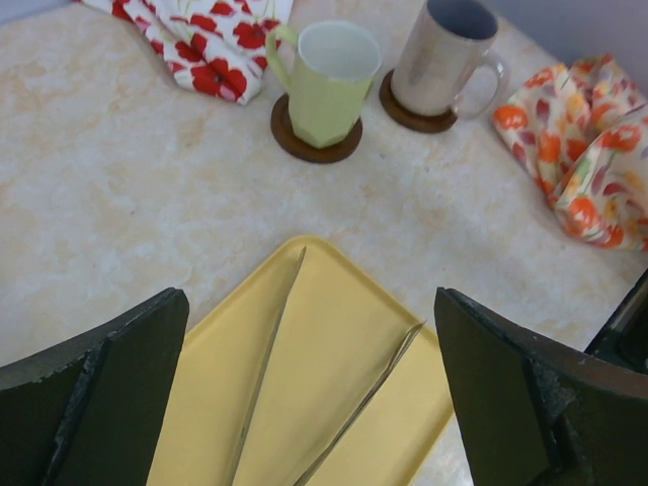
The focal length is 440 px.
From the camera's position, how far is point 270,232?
1.470ft

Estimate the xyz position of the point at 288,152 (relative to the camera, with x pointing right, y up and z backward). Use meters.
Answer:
(-0.042, 0.103, -0.499)

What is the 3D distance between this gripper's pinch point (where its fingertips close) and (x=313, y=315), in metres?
0.270

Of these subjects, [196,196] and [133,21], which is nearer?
[196,196]

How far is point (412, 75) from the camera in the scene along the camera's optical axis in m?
0.513

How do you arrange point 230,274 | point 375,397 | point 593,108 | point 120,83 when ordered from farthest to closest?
point 593,108 > point 120,83 > point 230,274 > point 375,397

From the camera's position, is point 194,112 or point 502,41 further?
point 502,41

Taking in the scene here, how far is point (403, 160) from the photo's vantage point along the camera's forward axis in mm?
529

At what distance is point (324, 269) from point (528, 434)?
35.1 cm

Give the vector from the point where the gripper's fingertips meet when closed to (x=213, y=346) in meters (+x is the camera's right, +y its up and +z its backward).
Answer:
(-0.093, -0.072, -0.233)

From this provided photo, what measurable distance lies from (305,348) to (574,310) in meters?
0.303

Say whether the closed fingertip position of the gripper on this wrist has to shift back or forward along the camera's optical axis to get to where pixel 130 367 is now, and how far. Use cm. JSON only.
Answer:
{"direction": "back", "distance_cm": 5.0}

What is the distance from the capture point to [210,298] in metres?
0.405

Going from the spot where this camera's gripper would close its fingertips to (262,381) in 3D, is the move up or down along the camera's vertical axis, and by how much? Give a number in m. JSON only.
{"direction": "down", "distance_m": 0.099}

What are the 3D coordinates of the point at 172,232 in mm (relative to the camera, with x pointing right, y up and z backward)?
(-150, 10, -426)

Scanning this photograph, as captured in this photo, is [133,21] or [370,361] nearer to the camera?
[370,361]

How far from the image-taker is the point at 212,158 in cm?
47.4

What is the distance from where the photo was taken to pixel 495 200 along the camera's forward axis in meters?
0.530

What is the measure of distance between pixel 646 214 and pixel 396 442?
37.7 centimetres

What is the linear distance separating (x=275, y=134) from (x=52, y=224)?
0.248m

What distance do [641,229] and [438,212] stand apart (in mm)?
244

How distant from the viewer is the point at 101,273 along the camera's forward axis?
0.393 meters

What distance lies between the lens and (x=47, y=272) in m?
0.383

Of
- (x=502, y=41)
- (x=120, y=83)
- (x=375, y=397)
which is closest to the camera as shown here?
(x=375, y=397)

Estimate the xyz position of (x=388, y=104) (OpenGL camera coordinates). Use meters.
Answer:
(0.081, 0.175, -0.556)

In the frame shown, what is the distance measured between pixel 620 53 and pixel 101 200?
0.755 meters

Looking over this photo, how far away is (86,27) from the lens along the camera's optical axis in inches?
20.61
